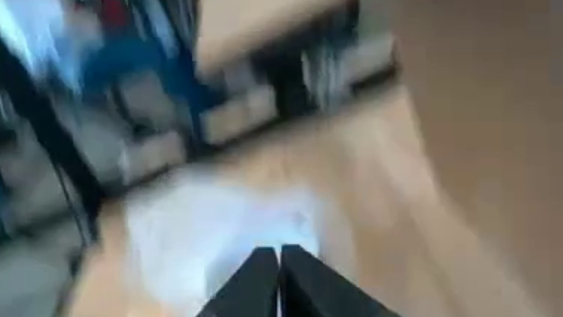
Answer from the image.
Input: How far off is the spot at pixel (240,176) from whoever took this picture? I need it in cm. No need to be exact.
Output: 66 cm
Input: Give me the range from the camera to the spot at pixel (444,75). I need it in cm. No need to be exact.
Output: 34 cm
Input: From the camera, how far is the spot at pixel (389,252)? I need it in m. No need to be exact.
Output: 0.43 m
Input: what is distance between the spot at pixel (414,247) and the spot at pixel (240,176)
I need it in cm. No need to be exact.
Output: 30 cm
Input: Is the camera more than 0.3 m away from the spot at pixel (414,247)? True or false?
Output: True
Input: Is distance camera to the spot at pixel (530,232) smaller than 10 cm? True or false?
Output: False
